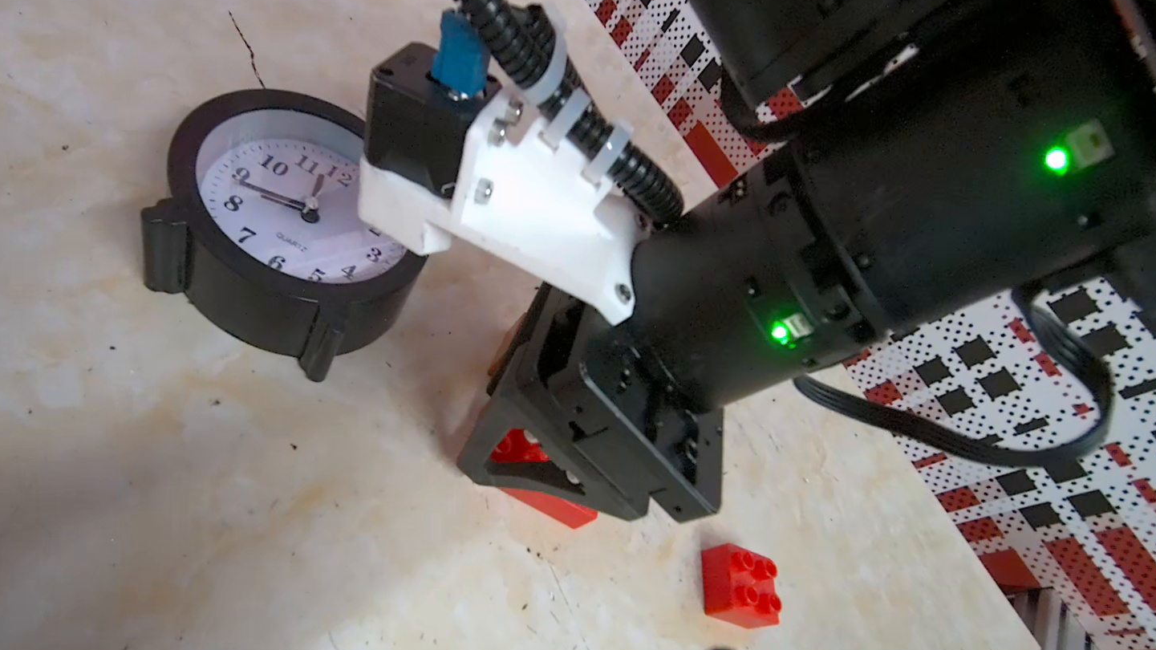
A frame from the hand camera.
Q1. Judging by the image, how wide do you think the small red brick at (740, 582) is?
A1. 4cm

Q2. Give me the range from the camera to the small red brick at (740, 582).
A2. 27cm

